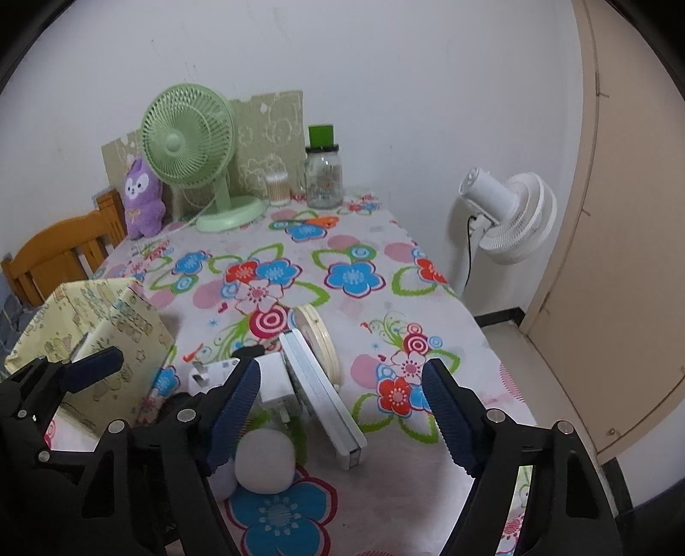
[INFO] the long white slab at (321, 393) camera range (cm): 17.9
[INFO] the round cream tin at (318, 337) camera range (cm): 18.7
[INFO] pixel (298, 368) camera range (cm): 19.7
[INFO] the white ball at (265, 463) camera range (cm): 15.9
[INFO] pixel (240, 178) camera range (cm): 61.3
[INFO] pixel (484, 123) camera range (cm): 58.3
